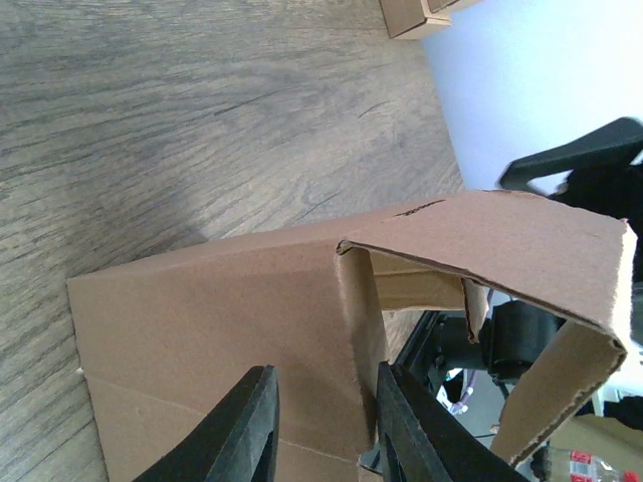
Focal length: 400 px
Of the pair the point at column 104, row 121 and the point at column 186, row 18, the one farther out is the point at column 186, row 18.
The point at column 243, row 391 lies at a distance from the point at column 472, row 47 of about 63.9 cm.
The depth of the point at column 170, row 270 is 13.2 cm.
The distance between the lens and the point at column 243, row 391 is 7.5 cm.
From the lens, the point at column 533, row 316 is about 40.7 cm away.
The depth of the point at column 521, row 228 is 10.1 cm.
